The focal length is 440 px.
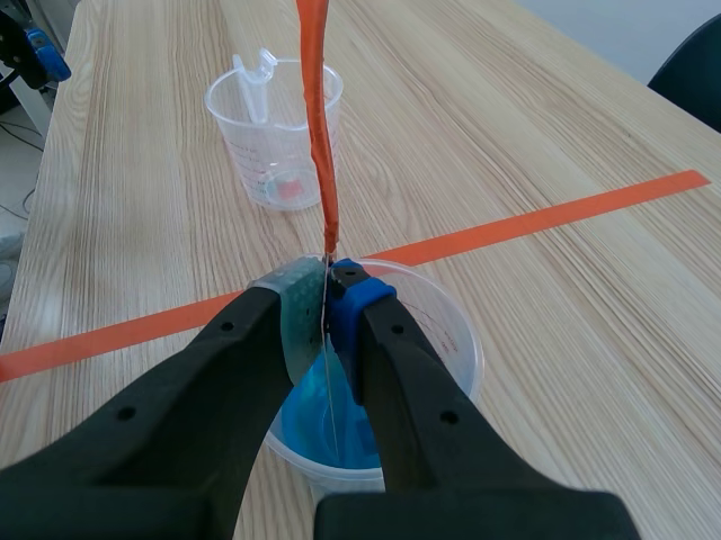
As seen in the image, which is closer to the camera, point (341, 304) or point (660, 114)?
point (341, 304)

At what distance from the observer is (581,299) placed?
11.34 inches

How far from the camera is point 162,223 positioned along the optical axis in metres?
0.34

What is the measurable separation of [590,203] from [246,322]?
332 mm

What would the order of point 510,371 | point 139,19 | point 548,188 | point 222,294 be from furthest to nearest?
1. point 139,19
2. point 548,188
3. point 222,294
4. point 510,371

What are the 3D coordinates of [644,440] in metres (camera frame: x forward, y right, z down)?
(0.230, 0.147, 0.092)

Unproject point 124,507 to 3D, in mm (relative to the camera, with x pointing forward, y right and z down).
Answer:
(44, -25, 24)

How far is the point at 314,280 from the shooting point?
0.12 m

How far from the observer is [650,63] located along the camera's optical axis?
2.751 ft

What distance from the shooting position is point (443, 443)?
61mm

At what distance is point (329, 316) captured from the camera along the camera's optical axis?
12.0 centimetres

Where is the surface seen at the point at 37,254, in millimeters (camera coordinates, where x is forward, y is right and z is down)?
(326, -247, -10)

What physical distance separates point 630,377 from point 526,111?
281 millimetres

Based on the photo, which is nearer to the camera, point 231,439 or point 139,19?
point 231,439

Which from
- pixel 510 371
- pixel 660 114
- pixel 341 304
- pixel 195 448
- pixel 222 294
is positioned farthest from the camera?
pixel 660 114

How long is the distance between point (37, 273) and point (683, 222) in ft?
1.58

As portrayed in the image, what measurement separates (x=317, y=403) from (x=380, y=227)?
0.15m

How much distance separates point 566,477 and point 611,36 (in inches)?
35.97

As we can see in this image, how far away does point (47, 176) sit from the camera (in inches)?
15.22

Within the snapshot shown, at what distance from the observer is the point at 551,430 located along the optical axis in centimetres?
23.5

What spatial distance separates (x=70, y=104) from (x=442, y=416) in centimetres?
55.2

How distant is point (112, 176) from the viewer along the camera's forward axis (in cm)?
38.4

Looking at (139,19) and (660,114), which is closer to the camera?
(660,114)
